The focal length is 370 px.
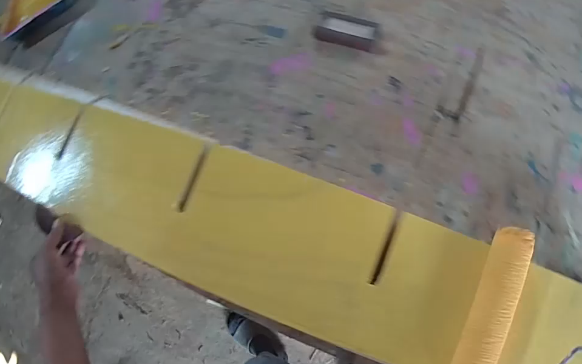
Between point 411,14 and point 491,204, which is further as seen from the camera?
point 411,14

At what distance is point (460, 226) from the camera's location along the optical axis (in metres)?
0.544

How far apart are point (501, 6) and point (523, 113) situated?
27.2cm

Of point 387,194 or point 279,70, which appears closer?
point 387,194

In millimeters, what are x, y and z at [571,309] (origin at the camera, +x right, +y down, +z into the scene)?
(406, 175, 408)

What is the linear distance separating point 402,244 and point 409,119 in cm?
23.8

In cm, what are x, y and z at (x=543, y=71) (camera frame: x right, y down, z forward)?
(48.8, -24.6, 60.2)

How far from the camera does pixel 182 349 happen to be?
1353mm

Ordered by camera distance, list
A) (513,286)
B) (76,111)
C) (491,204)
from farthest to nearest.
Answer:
(76,111) → (491,204) → (513,286)

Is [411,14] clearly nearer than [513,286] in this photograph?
No

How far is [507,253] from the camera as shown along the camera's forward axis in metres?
0.399

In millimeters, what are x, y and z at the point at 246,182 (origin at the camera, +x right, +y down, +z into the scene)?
(-62, 0, 521)

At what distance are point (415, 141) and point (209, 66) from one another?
400 millimetres

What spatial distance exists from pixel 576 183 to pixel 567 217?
0.074 metres

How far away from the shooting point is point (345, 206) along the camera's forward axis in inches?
19.32

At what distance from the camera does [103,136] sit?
0.584 m

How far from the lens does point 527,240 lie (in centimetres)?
39.9

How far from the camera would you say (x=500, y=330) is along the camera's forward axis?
37.7cm

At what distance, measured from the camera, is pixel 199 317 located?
138.4cm

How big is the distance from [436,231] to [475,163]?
186 mm

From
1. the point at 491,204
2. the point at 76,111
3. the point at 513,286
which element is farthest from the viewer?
the point at 76,111

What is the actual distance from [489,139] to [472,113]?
0.056m

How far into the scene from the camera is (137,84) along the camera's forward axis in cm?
68.6
